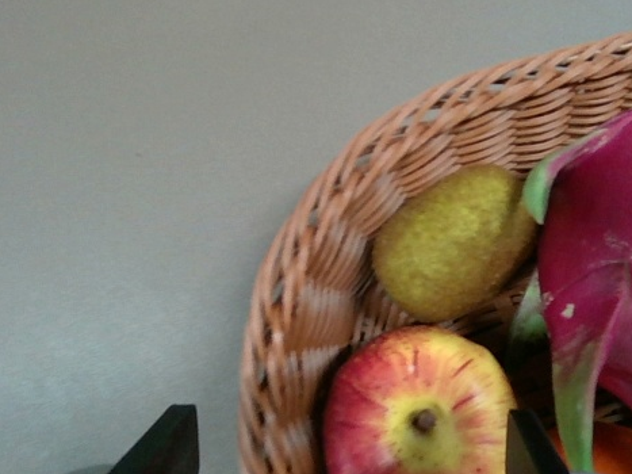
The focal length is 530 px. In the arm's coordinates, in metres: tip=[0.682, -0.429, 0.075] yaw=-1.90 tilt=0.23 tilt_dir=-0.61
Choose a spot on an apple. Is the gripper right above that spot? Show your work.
Apple: at (418, 404)
Spot straight below the gripper: (353, 436)
Offset right in the image ≈ 0.021 m
Offset up in the image ≈ 0.009 m
Image right, in the arm's axes = (cos(yaw), sin(yaw)) = (cos(-1.90), sin(-1.90)) = (-0.323, -0.946)
Image up, in the arm's axes = (-sin(yaw), cos(yaw)) = (0.946, -0.323)
Move = offset right * image right + offset up * image up = 0.021 * (-0.323, -0.946) + 0.009 * (0.946, -0.323) = (0.002, -0.023) m
Target = tip + move = (0.682, -0.429) + (0.002, -0.023) = (0.684, -0.452) m
Distance to move = sqrt(0.002^2 + (-0.023)^2) = 0.023 m
Lined up (within 0.02 m)? 0.023 >= 0.02, so no
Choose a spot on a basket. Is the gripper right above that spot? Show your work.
Basket: at (320, 304)
Spot straight below the gripper: (353, 436)
Offset right in the image ≈ -0.011 m
Offset up in the image ≈ 0.043 m
Image right, in the arm's axes = (cos(yaw), sin(yaw)) = (cos(-1.90), sin(-1.90)) = (-0.323, -0.946)
Image up, in the arm's axes = (-sin(yaw), cos(yaw)) = (0.946, -0.323)
Move = offset right * image right + offset up * image up = -0.011 * (-0.323, -0.946) + 0.043 * (0.946, -0.323) = (0.044, -0.003) m
Target = tip + move = (0.682, -0.429) + (0.044, -0.003) = (0.726, -0.432) m
Distance to move = sqrt(0.044^2 + (-0.003)^2) = 0.044 m
Lined up (within 0.02 m)? 0.044 >= 0.02, so no
